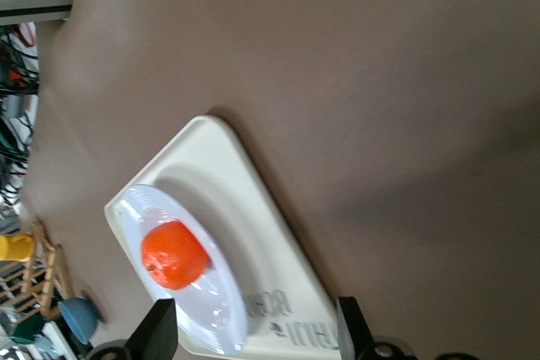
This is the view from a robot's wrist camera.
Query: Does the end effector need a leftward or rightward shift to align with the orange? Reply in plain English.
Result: To bring the tool in line with the orange, nudge it left.
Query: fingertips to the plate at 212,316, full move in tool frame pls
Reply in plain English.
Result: Using the gripper's own axes, the move from the fingertips to the plate at 212,316 is 7.8 cm to the left, 16.6 cm down and 31.1 cm forward.
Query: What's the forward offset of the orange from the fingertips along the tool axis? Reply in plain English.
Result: The forward distance from the fingertips along the tool axis to the orange is 21.7 cm.
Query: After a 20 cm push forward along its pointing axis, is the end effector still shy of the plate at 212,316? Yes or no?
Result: yes
